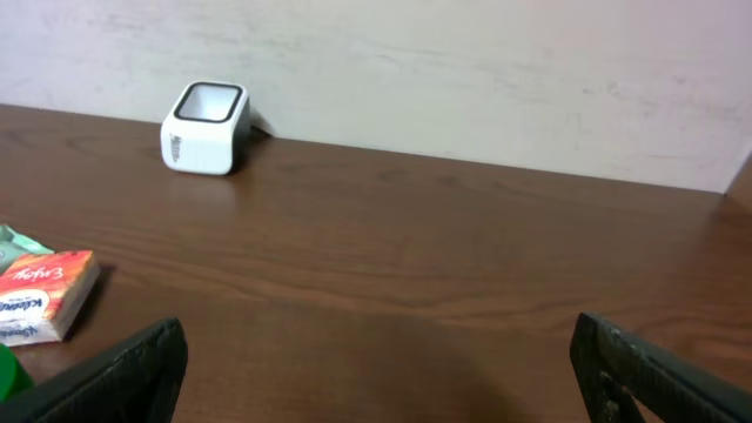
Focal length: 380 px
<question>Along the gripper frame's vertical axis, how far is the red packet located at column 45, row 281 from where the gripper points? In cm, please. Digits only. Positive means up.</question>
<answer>-8.6</answer>
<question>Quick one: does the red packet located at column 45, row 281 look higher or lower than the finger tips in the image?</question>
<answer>higher</answer>
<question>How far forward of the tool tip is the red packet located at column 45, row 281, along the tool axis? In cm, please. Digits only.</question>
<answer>14.9</answer>
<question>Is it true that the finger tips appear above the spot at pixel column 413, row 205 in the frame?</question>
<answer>no</answer>
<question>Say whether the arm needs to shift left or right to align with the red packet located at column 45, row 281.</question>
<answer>left</answer>
